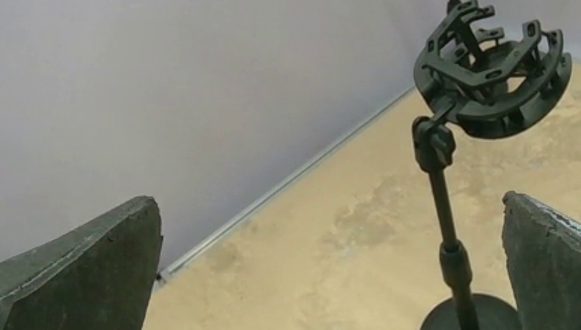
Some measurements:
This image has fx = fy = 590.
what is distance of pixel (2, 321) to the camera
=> About 0.084 meters.
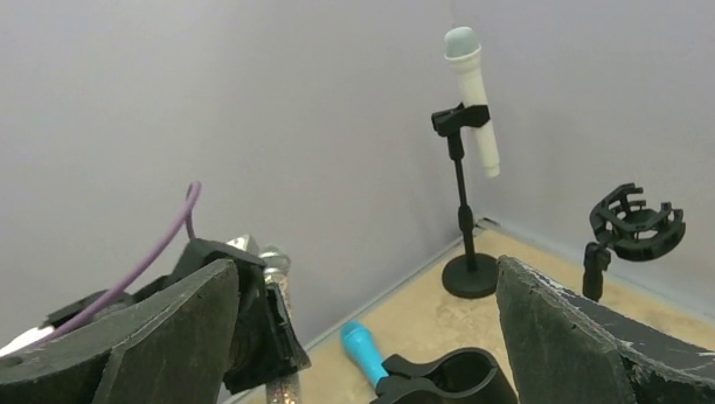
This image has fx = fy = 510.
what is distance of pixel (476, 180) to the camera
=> About 1.022 meters.
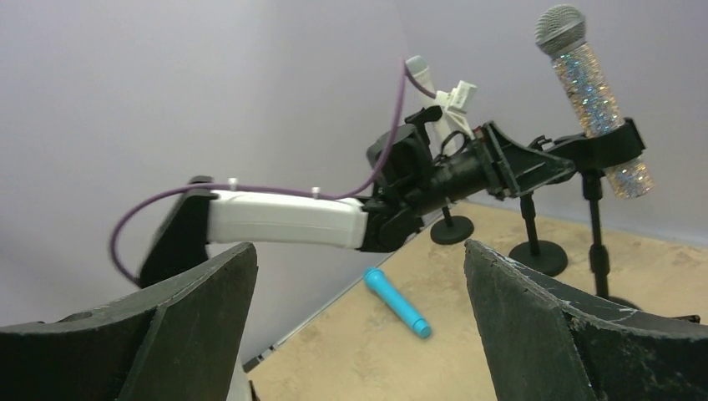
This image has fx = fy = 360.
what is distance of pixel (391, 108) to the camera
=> About 0.935 meters.
